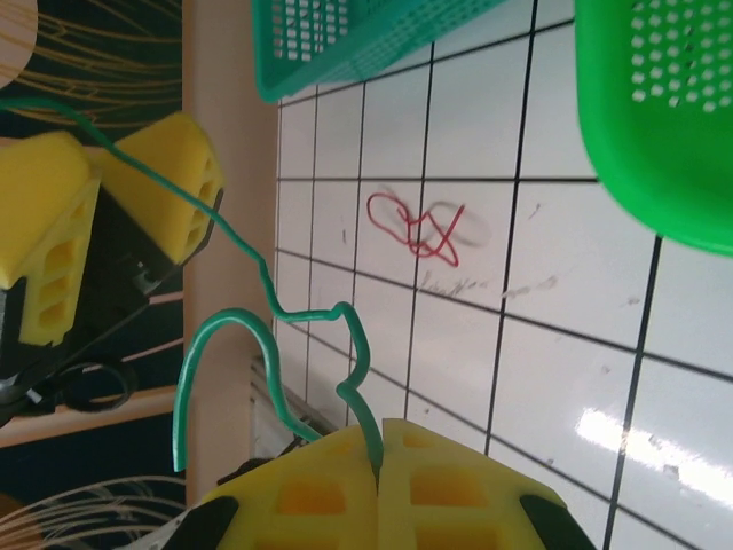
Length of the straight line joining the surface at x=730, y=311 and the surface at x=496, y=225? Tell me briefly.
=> 0.156 meters
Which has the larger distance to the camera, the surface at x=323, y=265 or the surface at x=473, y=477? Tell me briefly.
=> I'd go with the surface at x=323, y=265.
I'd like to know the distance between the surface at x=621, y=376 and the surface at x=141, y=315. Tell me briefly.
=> Close to 0.613 meters.
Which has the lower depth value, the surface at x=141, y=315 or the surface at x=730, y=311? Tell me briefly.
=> The surface at x=730, y=311 is closest.
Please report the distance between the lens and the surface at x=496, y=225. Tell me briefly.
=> Roughly 0.345 meters.
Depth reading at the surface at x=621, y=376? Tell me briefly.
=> 0.275 meters or so.
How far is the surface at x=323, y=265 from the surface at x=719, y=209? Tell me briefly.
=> The distance is about 0.440 meters.
